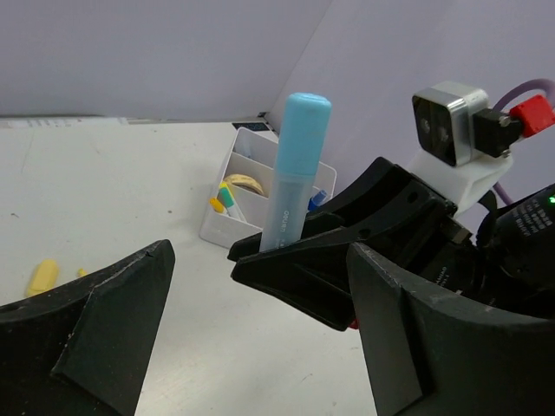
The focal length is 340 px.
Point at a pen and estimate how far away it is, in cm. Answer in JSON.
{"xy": [307, 110], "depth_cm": 16.5}
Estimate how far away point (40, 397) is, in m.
0.069
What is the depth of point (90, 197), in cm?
50.6
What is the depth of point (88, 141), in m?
0.577
